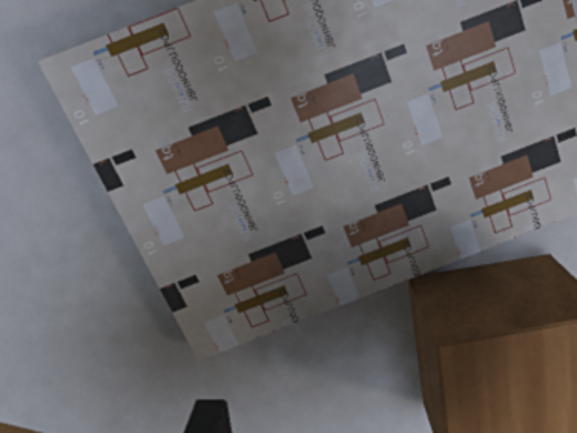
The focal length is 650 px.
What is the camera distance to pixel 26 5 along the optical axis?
9.32 inches

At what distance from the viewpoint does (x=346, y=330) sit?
0.269 meters

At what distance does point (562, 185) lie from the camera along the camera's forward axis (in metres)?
0.238

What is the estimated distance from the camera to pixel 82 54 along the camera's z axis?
22.9 centimetres

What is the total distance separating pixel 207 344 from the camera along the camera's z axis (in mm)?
259

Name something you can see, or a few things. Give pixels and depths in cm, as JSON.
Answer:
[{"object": "cube", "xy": [514, 370], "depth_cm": 20.7}, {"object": "book", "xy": [346, 117], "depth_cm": 23.3}]
